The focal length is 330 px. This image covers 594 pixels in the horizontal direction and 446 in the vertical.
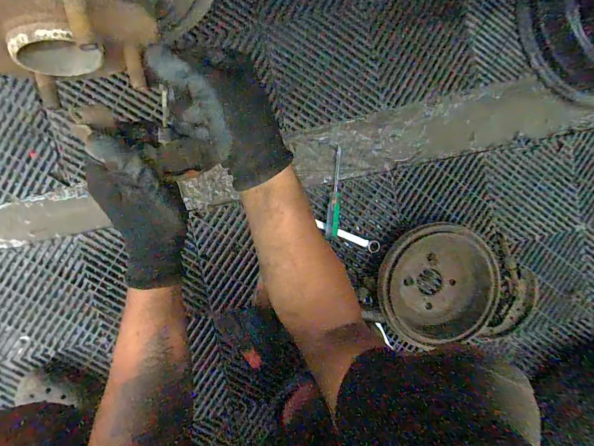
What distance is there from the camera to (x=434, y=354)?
673mm

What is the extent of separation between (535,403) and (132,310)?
75.2cm

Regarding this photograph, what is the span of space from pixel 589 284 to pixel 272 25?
0.830m

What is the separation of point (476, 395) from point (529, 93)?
0.620 metres

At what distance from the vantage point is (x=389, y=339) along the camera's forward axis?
2.233ft

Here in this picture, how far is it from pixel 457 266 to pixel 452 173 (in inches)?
7.51

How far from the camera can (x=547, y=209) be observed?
0.680 metres

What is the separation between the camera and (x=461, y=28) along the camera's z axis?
26.02 inches

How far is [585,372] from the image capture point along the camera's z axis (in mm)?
651

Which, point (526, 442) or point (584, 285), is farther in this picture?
point (584, 285)

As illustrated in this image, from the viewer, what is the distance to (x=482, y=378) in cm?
66.5

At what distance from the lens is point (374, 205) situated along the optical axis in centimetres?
66.7

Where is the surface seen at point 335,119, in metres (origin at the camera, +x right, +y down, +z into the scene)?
(0.077, -0.203, 0.653)

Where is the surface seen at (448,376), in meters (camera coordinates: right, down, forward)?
(0.304, 0.308, 0.665)

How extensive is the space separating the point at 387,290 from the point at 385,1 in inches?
21.66

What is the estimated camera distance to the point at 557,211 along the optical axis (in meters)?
0.679

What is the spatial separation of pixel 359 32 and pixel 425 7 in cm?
13.7

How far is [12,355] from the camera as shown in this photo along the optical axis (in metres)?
0.610

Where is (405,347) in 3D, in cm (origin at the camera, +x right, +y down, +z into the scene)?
(22.1, 25.3, 67.5)
